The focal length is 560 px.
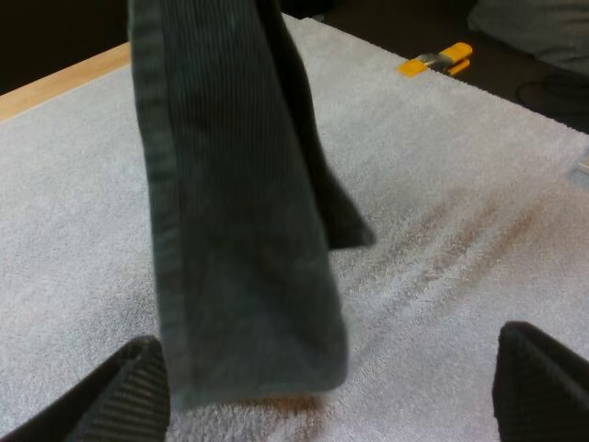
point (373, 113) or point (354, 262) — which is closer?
point (354, 262)

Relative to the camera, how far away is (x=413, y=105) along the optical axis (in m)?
0.682

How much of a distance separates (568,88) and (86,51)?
915 millimetres

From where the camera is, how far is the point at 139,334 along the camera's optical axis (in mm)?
444

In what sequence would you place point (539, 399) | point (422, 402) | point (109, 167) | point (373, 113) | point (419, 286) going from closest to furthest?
point (539, 399), point (422, 402), point (419, 286), point (109, 167), point (373, 113)

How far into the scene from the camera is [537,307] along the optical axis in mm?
477

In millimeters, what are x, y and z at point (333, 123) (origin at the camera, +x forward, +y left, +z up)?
(654, -33, 125)

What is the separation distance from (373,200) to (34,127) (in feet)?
1.272

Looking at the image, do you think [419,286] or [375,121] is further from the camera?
[375,121]

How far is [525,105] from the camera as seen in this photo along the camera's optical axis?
3.620ft

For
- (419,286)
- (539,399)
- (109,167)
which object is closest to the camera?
(539,399)

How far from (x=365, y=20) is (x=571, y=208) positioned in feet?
2.524

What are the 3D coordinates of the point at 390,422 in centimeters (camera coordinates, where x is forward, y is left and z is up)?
(40.3, -6.1, -13.7)

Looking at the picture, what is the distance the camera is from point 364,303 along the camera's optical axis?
0.474 meters

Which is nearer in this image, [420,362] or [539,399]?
[539,399]

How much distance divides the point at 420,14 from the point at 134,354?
1.269m

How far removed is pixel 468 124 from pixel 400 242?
0.704 feet

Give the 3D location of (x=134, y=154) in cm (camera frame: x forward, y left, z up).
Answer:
(60.7, 18.4, 8.3)

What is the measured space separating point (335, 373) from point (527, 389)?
337mm

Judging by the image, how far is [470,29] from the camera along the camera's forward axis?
4.222ft

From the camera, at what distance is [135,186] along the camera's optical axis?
0.571 m

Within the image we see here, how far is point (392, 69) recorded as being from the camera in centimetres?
74.1

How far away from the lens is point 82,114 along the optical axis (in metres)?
0.653
